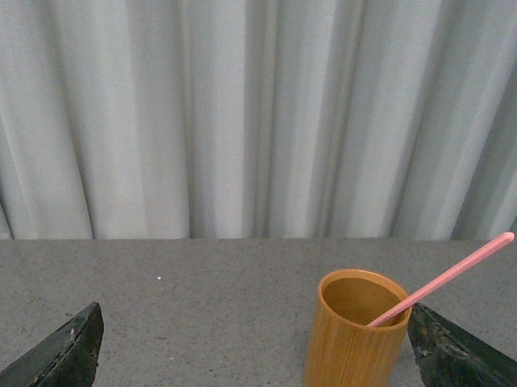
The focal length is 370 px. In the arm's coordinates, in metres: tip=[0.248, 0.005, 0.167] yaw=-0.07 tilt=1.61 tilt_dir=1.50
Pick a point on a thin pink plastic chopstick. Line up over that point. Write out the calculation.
Thin pink plastic chopstick: at (482, 252)
Spot straight below the gripper: below the picture
Offset right in the picture ≈ 0.189 m
Offset up in the picture ≈ 0.161 m
Picture right, in the arm's axes = (cos(yaw), sin(yaw)) = (cos(-0.07), sin(-0.07)) = (0.998, -0.070)
Picture up, in the arm's axes = (-sin(yaw), cos(yaw)) = (0.070, 0.998)
Move = offset right × picture right + offset up × picture up = 0.189 × (0.998, -0.070) + 0.161 × (0.070, 0.998) = (0.200, 0.147) m
Target = tip + move = (0.248, 0.005) + (0.200, 0.147) = (0.448, 0.152) m
Length of the move = √(0.200² + 0.147²) = 0.248 m
Lined up before the move (within 0.02 m)? 0.248 ≥ 0.02, so no
